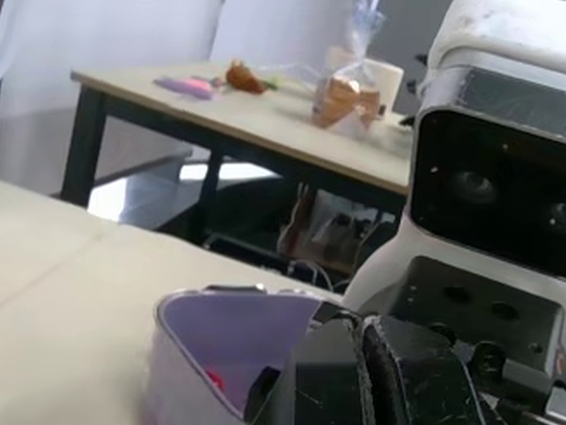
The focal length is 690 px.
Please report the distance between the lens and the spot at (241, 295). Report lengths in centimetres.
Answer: The depth is 44.3 centimetres.
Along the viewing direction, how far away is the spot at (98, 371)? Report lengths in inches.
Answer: The spot at (98, 371) sits about 17.0 inches away.
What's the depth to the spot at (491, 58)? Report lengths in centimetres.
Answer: I'd estimate 11.1 centimetres.
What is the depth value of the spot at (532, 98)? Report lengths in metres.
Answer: I'd say 0.107 metres.
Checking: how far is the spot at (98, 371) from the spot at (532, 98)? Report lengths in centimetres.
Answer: Roughly 38.1 centimetres.
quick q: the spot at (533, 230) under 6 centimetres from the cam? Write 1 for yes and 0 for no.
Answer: 0
